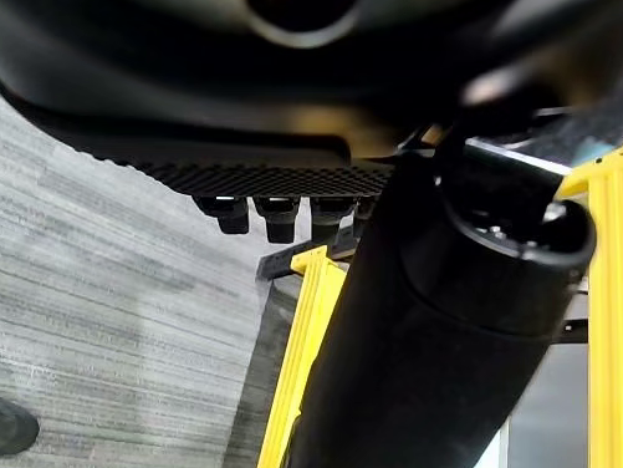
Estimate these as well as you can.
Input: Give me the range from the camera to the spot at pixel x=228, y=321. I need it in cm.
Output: 64.9cm
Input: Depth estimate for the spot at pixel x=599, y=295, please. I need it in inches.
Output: 11.2in
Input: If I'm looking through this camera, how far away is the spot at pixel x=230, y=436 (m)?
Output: 0.605m
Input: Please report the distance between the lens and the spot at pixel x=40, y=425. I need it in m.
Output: 0.464m
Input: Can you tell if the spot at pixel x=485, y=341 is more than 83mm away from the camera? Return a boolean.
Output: false
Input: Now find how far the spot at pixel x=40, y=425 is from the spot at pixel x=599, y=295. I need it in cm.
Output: 63.5cm
